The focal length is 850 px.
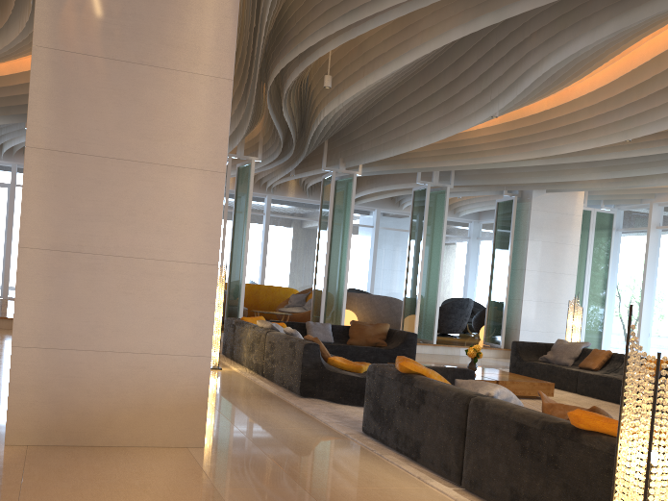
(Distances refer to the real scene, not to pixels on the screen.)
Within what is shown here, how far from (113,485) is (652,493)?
9.81ft

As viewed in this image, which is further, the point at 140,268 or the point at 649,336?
the point at 649,336

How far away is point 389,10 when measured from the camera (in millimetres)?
7525

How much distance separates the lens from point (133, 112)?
18.8 ft

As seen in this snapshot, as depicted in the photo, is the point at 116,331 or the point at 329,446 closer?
the point at 116,331

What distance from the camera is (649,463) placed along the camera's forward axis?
2.70 metres

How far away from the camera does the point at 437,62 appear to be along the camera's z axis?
10.8 m

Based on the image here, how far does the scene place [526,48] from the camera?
862 centimetres

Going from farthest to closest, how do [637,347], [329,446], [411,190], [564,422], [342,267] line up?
[411,190], [342,267], [329,446], [564,422], [637,347]

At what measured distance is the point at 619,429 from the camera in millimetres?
2865

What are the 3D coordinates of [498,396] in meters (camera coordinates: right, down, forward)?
(1.04, 0.92, 5.29)

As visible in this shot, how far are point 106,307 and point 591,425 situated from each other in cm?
324

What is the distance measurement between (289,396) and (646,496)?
20.5 feet

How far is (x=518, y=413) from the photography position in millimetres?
4519

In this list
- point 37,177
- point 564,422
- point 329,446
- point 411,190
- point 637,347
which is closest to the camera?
point 637,347

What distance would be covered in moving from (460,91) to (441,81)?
0.33 metres

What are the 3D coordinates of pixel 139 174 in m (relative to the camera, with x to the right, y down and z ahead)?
(-1.26, -0.49, 5.73)

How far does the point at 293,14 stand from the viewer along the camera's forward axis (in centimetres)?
887

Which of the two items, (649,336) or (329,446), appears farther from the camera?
(649,336)

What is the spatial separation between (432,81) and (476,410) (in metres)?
7.25

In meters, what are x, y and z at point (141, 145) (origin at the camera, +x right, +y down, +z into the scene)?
(-1.24, -0.67, 5.74)

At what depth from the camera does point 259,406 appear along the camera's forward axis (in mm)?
7970

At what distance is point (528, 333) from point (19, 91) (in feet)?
34.2
